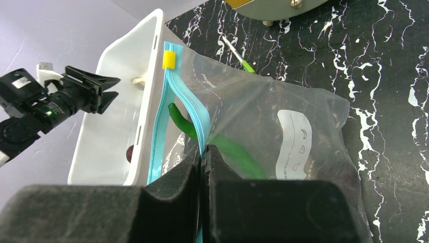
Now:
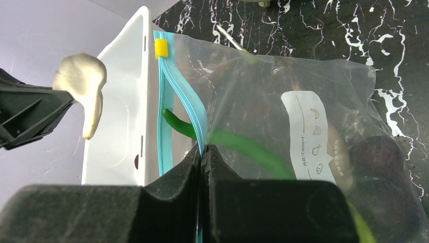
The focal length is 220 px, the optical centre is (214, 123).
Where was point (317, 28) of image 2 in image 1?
[311, 50]
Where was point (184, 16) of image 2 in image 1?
[193, 24]
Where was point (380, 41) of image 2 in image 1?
[361, 68]
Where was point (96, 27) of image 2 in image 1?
[107, 22]
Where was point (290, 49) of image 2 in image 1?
[285, 66]
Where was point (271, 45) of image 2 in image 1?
[269, 60]
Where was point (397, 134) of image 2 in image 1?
[368, 148]
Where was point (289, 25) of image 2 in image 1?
[287, 44]
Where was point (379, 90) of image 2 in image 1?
[357, 109]
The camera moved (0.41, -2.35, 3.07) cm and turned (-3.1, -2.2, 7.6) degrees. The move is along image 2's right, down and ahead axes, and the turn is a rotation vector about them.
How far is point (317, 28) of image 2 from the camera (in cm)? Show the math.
Match in image 1: (311, 50)
Lens distortion: small
Without the rotation = (311, 50) rotated by (3.1, 2.2, -7.6) degrees = (312, 22)
Shift in y = 22 - 28 = -6 px, too small to triangulate
Depth: about 34.5 cm
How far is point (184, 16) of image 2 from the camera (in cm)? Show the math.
Match in image 1: (193, 24)
Lens distortion: small
Without the rotation = (193, 24) rotated by (3.1, 2.2, -7.6) degrees = (187, 13)
Shift in x = 187 - 184 = 3 px, too small to triangulate
Depth: about 62.1 cm
